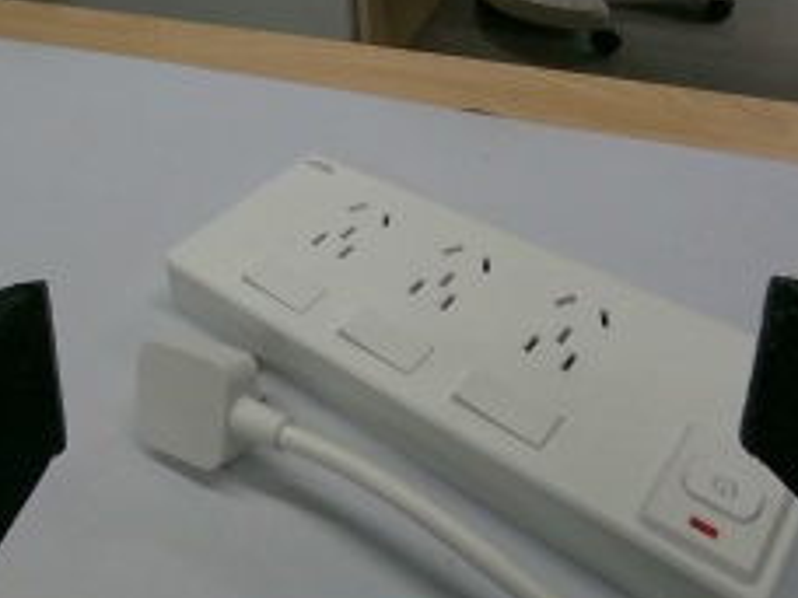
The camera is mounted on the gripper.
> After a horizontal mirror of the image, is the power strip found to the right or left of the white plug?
left
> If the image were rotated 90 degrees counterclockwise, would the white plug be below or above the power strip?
below
